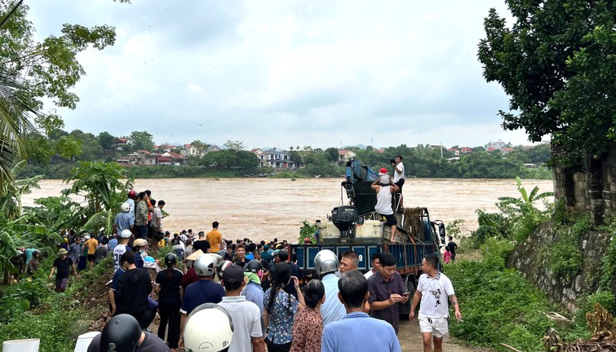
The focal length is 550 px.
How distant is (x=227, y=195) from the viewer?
56.4 metres

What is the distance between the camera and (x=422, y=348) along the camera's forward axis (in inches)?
327

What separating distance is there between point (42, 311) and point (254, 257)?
4013 millimetres

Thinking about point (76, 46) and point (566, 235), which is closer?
point (566, 235)

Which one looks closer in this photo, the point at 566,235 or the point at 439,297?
the point at 439,297

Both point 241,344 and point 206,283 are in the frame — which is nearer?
point 241,344

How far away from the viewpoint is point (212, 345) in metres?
2.93

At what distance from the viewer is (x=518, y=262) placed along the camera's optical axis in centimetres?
1291

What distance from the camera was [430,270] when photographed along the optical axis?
6.54 metres

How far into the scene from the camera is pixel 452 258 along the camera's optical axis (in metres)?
18.0

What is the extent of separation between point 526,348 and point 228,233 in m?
25.9

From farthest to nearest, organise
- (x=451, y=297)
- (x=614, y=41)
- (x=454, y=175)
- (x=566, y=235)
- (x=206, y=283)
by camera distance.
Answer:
(x=454, y=175) → (x=566, y=235) → (x=614, y=41) → (x=451, y=297) → (x=206, y=283)

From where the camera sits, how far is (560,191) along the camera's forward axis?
12.4 m

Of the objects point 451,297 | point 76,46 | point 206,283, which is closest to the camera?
point 206,283

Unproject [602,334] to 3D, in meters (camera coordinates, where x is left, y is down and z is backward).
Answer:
(-3.26, 1.75, -6.10)

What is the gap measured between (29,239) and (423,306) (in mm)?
14070

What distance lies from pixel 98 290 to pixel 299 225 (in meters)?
25.3

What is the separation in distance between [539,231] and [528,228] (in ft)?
3.50

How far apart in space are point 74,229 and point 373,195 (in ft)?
38.8

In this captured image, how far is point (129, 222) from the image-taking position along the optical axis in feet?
37.3

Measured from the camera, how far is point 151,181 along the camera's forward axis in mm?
76890

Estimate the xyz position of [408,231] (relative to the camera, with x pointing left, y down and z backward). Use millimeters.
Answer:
(-2277, 1268, -12500)

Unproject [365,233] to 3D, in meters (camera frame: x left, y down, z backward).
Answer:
(-1.11, 1.10, -10.58)
